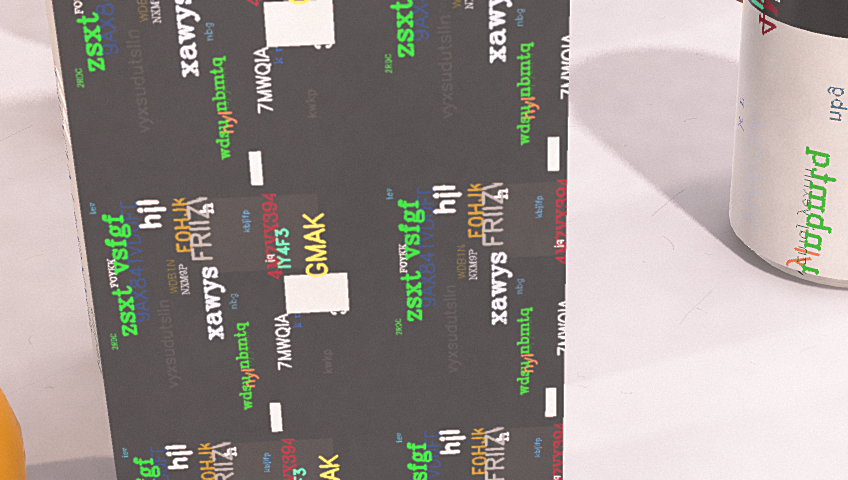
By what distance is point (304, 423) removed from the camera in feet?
1.172

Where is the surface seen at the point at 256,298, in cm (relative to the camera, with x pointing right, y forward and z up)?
(-3.4, 34.3, -1.2)

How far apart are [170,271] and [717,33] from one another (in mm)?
423

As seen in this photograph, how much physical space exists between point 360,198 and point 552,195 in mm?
38

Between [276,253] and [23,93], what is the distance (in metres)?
0.367

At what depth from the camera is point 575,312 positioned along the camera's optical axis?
0.516 metres

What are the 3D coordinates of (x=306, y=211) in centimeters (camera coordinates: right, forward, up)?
(-2.3, 33.4, 0.6)

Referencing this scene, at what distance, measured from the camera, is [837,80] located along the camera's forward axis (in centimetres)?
48.9

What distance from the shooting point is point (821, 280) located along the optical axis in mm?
524

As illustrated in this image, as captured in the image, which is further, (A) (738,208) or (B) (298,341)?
(A) (738,208)

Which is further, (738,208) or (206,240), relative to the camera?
(738,208)

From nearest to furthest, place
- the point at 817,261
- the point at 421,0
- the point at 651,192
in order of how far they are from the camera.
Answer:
1. the point at 421,0
2. the point at 817,261
3. the point at 651,192

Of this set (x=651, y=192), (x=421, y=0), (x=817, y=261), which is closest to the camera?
(x=421, y=0)

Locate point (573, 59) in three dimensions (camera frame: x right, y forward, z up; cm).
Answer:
(6.0, 69.2, 7.3)

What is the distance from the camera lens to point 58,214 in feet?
1.911

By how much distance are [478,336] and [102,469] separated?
0.146 meters

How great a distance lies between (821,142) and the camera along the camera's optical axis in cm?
50.0

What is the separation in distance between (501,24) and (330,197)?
48 mm

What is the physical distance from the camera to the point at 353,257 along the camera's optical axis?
0.339m

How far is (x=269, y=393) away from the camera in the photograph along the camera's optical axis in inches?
13.91

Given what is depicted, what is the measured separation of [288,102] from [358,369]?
0.061m

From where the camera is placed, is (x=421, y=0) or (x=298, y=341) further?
(x=298, y=341)

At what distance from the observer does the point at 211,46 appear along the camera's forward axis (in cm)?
31.7
